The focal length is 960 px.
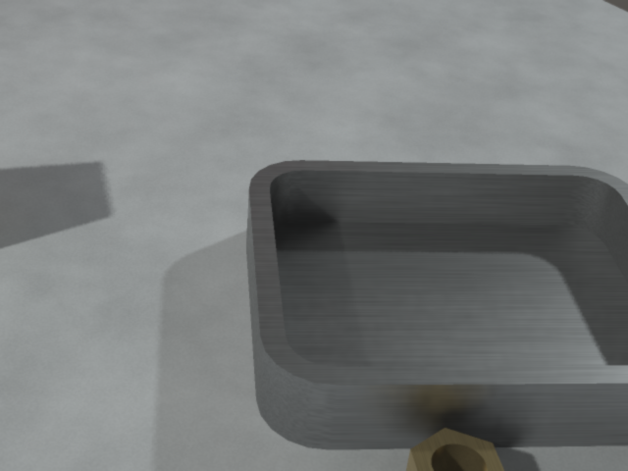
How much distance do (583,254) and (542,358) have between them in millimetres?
72

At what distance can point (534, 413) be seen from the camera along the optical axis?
30.0cm

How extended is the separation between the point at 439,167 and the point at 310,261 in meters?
0.07

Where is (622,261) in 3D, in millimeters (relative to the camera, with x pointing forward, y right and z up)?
(386, 123, -10)

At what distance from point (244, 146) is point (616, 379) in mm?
216

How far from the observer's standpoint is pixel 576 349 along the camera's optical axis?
345 mm

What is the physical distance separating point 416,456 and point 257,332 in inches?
2.59

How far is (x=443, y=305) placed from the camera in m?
0.36

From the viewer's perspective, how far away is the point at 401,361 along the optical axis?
333mm

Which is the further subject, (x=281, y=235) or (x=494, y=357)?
(x=281, y=235)

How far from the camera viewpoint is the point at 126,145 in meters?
0.44

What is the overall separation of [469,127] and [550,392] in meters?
0.22

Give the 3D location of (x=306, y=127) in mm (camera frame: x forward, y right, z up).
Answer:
(471, -4, 53)

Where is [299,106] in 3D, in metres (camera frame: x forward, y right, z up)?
(0.488, -0.007, 0.065)

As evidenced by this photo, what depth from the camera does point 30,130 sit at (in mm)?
447

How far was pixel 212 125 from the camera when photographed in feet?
1.53

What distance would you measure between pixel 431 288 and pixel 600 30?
1.016ft

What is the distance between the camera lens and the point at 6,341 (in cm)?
32.9

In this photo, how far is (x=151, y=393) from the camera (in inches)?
12.37
